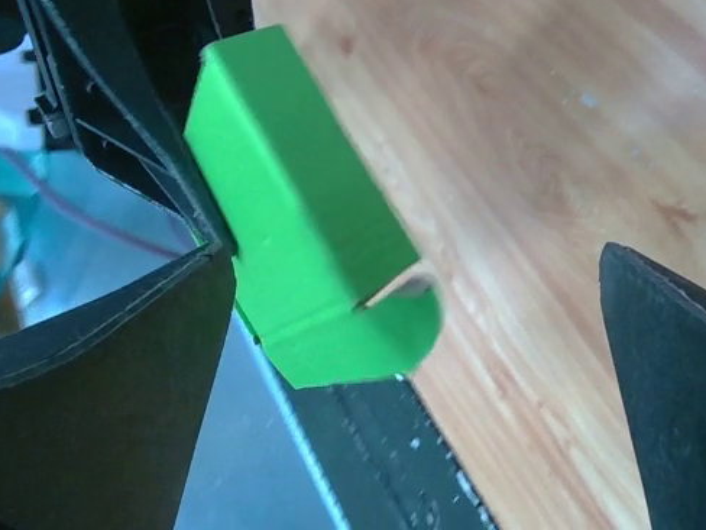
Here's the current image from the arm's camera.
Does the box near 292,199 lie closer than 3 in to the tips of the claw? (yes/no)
yes
